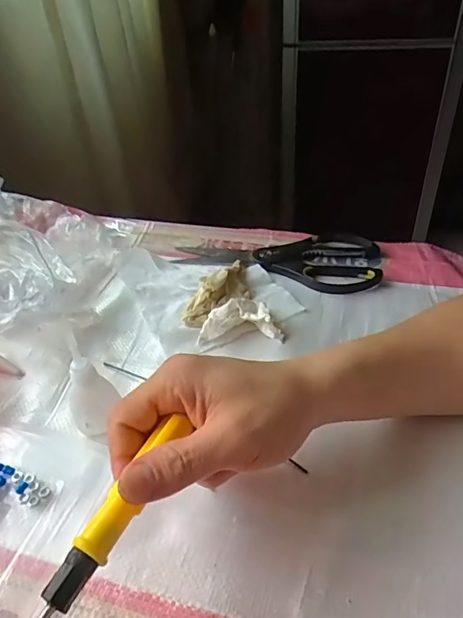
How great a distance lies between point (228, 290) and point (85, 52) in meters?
0.814

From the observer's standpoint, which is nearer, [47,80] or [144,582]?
[144,582]

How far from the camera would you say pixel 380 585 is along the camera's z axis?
0.245m

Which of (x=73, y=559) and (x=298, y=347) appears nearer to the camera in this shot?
(x=73, y=559)

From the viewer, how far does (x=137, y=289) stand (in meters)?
0.458

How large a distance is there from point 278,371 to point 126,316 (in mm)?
227

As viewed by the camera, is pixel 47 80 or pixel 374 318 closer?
pixel 374 318

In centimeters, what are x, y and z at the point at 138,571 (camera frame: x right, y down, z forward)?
(-5.3, 15.0, 25.6)

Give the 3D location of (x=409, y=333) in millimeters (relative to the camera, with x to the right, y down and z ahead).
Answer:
(117, 16, 296)

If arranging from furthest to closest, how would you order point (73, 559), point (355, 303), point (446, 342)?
point (355, 303) > point (446, 342) > point (73, 559)

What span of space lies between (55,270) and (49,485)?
228mm

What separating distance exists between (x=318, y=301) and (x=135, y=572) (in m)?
0.275

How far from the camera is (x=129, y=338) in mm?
416

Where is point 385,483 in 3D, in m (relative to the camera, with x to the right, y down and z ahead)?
(0.097, 0.110, 0.284)

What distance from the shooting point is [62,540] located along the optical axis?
0.275 meters

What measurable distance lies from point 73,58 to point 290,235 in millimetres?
761

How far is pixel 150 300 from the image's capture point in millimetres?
448

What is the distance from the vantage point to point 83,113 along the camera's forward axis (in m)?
1.068

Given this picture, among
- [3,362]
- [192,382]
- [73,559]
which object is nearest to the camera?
[73,559]

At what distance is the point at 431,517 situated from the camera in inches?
10.62

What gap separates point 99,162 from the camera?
1165 mm

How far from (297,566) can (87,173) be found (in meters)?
1.148

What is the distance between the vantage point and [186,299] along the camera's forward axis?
45.0 centimetres
